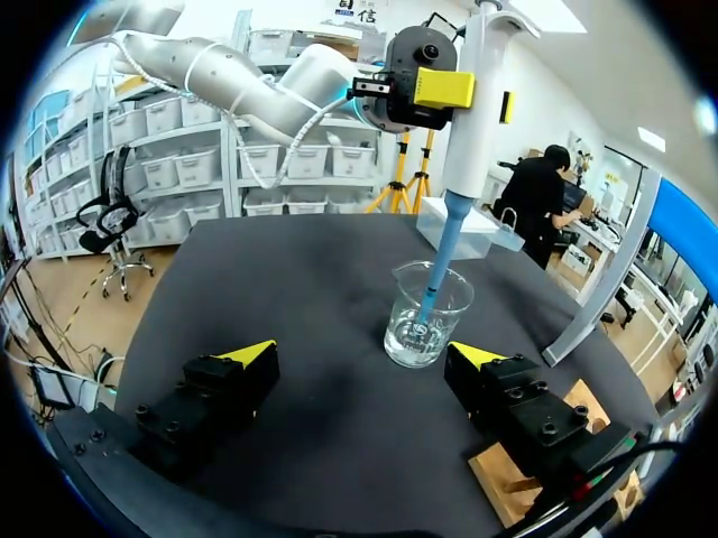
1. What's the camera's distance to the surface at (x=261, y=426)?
13.7cm
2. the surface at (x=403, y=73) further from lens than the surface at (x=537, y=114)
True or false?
false
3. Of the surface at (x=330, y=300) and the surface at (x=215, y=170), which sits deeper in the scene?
the surface at (x=215, y=170)
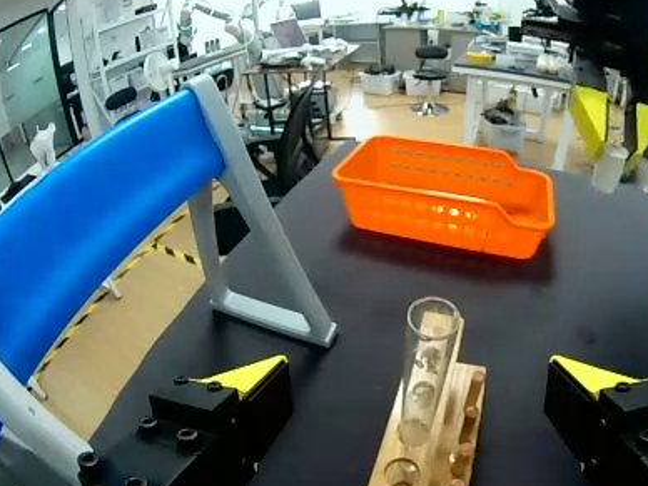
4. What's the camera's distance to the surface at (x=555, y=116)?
288.8cm
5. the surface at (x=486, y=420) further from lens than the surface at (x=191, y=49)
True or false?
false
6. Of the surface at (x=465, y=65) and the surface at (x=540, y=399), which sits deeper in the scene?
the surface at (x=465, y=65)
